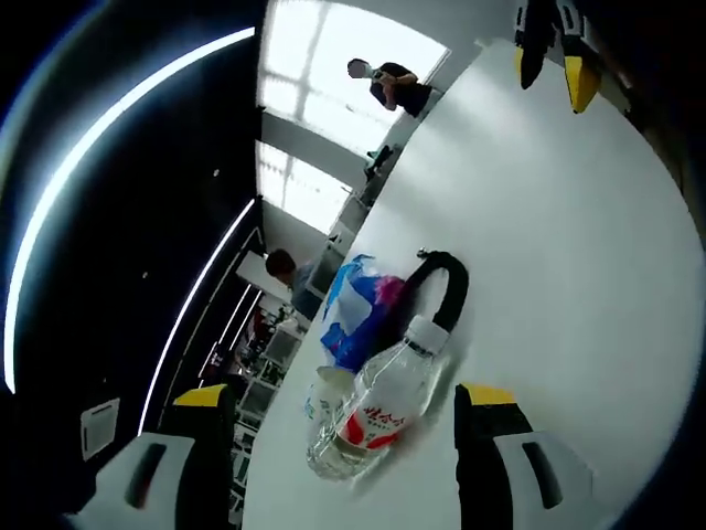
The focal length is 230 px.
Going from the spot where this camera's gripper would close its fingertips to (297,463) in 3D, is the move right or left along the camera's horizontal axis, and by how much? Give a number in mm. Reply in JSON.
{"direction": "left", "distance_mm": 92}

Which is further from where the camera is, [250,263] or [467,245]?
[250,263]

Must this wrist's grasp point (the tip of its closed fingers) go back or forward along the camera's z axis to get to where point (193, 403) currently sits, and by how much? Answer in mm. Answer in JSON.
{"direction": "back", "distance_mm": 51}

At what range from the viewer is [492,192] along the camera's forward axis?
0.755ft

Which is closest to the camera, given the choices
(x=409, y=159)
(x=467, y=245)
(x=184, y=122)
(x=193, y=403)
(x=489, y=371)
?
(x=193, y=403)

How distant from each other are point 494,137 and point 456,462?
1.389 ft

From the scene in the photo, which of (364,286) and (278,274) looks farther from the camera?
(278,274)

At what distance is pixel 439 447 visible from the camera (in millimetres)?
127

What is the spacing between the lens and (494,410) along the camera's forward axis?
69 mm

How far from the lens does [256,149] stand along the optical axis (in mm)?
3302

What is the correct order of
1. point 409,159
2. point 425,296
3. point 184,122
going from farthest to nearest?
1. point 184,122
2. point 409,159
3. point 425,296

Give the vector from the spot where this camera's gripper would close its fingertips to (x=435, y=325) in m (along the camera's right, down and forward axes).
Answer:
(0.070, -0.016, 0.048)

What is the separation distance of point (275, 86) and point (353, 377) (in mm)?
3051

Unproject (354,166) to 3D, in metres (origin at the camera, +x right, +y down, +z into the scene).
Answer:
(0.071, -1.492, 2.792)

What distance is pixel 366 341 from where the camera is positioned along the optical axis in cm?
28.3

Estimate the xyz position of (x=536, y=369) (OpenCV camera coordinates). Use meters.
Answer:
(0.110, 0.052, 0.097)

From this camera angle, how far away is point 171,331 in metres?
3.30

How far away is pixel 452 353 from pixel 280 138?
3.54 meters

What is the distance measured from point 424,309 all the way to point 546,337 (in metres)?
0.16

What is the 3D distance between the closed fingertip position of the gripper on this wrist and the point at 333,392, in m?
0.11

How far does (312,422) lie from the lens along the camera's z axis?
22.1cm

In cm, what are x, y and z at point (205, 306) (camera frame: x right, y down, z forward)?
(-342.4, 61.3, 480.6)

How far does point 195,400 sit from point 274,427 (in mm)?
762

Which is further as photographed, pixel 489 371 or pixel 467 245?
pixel 467 245

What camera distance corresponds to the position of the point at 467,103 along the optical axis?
1.707ft

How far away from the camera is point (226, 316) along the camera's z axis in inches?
211.08

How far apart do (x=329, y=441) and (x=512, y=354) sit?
16.5cm
